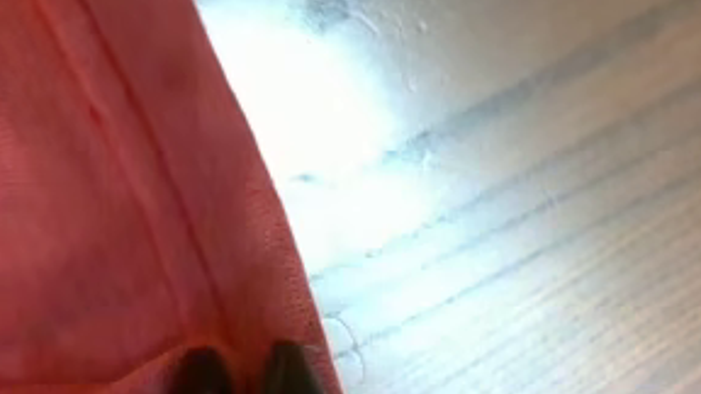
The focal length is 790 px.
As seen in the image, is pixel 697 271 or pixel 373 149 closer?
pixel 373 149

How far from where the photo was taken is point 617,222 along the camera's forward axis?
19.9 centimetres

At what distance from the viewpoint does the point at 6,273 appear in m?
0.128

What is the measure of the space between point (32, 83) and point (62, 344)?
4.7 cm

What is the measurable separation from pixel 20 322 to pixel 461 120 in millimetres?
92

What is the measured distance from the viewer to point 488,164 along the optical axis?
17.4cm

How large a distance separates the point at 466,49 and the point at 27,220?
0.086 m

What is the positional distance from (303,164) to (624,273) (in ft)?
0.320

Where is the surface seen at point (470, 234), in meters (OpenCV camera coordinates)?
(0.026, 0.008, 0.187)

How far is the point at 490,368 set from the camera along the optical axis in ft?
0.734

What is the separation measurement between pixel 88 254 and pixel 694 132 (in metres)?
0.134

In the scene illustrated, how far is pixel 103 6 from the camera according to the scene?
10.8 cm

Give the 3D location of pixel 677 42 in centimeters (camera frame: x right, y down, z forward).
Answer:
(6.5, -3.2, 16.7)

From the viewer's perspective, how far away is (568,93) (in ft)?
0.549

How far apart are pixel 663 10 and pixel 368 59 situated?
6.0cm

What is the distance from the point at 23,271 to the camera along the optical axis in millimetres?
128

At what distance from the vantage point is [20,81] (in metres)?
0.115

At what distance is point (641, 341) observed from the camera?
0.235 meters

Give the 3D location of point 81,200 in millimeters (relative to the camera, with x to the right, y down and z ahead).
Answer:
(-44, 1, 125)
